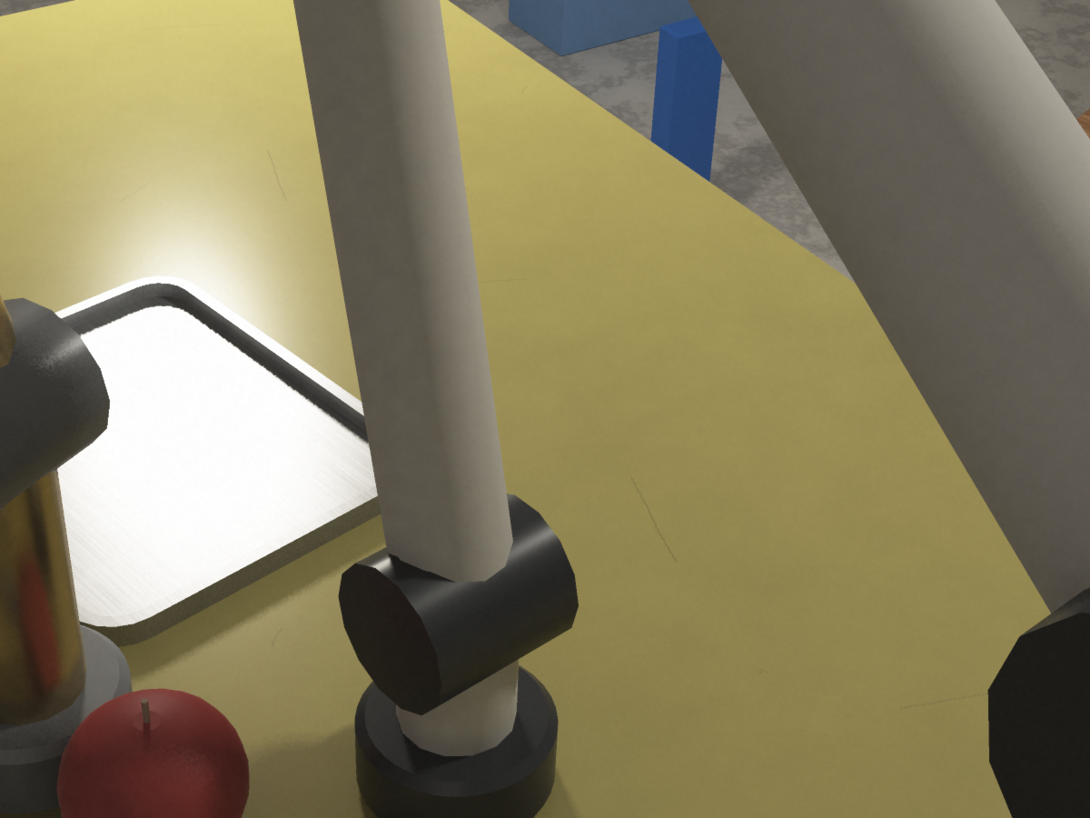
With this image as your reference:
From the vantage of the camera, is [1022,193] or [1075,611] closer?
[1075,611]

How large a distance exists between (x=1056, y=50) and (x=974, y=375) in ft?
10.488

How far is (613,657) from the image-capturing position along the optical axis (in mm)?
818

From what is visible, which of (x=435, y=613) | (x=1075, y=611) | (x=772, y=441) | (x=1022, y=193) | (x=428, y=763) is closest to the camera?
(x=1075, y=611)

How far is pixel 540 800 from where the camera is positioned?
0.738m

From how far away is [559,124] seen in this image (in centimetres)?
121.4

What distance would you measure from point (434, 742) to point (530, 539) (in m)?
0.090

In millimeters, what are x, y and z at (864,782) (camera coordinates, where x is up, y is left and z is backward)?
(-151, -129, -766)

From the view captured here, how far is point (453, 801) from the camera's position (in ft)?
2.333

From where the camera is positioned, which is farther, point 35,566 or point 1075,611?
point 35,566

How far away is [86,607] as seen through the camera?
2.712 ft

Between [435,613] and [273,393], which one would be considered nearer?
[435,613]

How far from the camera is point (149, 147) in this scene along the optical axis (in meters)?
1.168

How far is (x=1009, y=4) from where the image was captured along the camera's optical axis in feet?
11.402

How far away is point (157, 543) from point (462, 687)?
23.6 cm

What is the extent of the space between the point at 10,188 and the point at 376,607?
21.49 inches

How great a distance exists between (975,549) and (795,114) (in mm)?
591

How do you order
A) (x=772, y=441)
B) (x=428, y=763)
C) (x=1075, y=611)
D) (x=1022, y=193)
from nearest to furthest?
(x=1075, y=611) < (x=1022, y=193) < (x=428, y=763) < (x=772, y=441)

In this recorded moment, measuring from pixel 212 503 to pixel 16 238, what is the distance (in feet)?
0.908

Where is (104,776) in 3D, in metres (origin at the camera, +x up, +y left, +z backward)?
(-0.132, 0.158, -0.676)

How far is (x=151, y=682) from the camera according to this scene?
0.796m

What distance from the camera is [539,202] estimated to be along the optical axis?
44.60 inches

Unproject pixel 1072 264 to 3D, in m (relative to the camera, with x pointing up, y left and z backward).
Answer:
(0.023, -0.083, -0.298)
